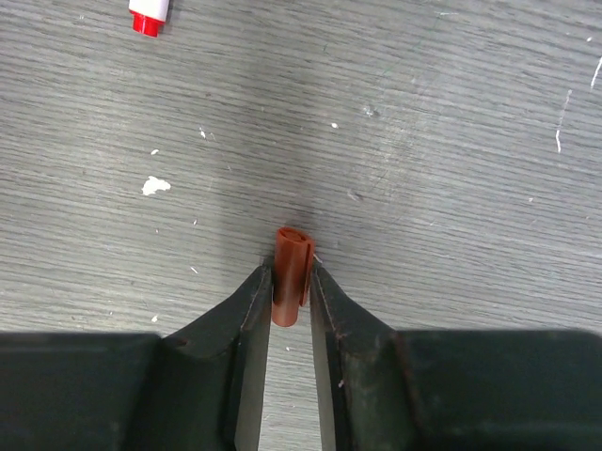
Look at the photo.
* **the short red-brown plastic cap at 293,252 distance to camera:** 14 centimeters
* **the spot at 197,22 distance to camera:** 11 centimeters
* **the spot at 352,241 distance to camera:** 14 centimeters
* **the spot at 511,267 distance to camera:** 15 centimeters
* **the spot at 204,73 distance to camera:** 12 centimeters
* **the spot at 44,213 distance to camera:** 14 centimeters
